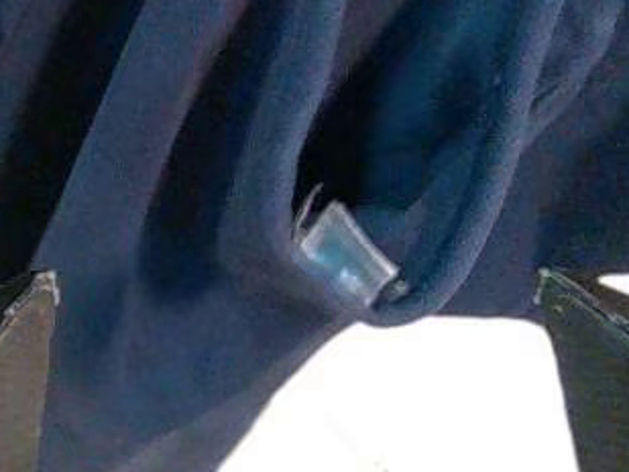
Judge whether point (552, 308) lies more than 150 millimeters away from the camera.
nope
Check whether the distance from the camera to point (599, 454) exceeds 48 millimeters.
yep
Depth of point (33, 432) from the viewer? Give it in millimetres. Use a full sentence.
The distance from the camera to point (33, 432) comes out to 94 millimeters.
how far away is point (627, 340) from the camera in this shot
Give it in millimetres. Use a full sentence.
The camera depth at point (627, 340) is 91 millimeters.
what depth is point (599, 452) at
Give it in millimetres. Use a full sentence.
The camera sees point (599, 452) at a depth of 104 millimeters.
depth of point (573, 405)
Give it in millimetres. Use a full sentence.
The distance from the camera to point (573, 405) is 111 millimeters.
